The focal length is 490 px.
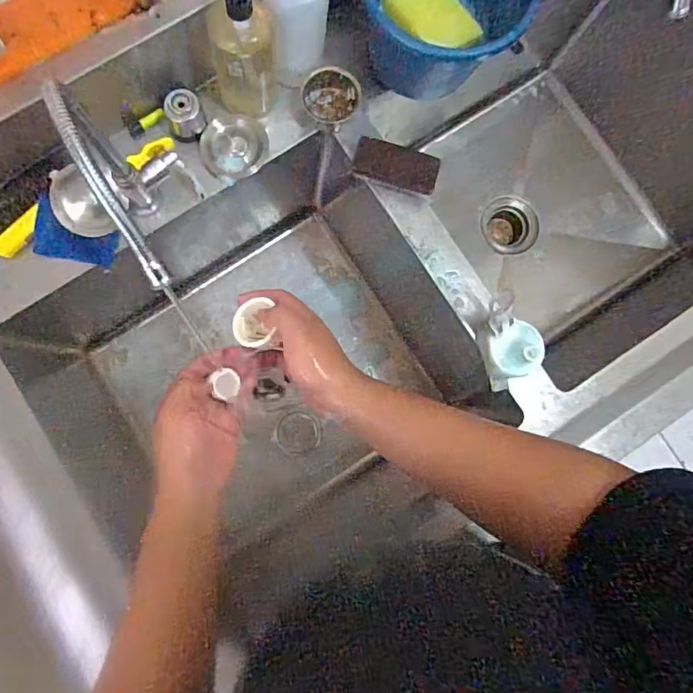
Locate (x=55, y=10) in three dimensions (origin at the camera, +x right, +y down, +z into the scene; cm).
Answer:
(-28.1, -32.5, 44.3)

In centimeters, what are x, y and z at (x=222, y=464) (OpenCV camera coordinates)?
(-11.7, 11.0, 45.7)

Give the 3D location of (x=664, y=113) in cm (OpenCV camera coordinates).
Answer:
(54.1, -40.1, 89.0)

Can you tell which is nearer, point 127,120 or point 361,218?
point 127,120

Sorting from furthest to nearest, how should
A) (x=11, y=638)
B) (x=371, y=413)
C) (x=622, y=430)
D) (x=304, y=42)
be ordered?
(x=11, y=638) → (x=622, y=430) → (x=304, y=42) → (x=371, y=413)

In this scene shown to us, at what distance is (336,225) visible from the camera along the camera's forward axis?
889 mm

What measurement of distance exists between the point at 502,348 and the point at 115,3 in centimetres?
55.5

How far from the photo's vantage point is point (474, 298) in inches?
24.63

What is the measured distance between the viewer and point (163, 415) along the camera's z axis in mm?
431

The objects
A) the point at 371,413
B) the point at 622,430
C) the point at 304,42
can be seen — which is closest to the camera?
the point at 371,413

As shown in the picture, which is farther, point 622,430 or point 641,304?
point 641,304

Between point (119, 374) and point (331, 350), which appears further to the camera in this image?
point (119, 374)

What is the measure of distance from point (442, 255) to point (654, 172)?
0.57 meters

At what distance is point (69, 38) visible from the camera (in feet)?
1.56

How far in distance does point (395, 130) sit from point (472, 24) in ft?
0.74

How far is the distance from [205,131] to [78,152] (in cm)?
30.2

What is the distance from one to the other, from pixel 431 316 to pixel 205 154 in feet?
1.51

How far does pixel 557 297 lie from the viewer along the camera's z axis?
97.8 centimetres

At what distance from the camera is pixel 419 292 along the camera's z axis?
87.2cm

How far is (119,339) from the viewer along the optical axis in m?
0.85

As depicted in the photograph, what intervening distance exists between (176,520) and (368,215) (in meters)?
0.62

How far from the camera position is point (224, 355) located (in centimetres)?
49.4

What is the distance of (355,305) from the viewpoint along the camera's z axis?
0.92 meters
